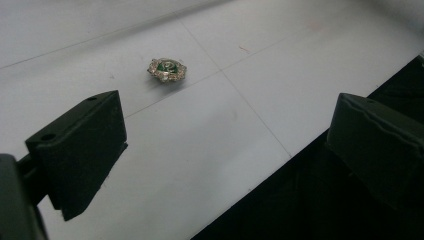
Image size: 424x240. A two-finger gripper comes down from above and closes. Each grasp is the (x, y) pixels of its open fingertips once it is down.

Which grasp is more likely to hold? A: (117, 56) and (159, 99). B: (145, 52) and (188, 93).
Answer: B

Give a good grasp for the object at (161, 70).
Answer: [[135, 71], [197, 76]]

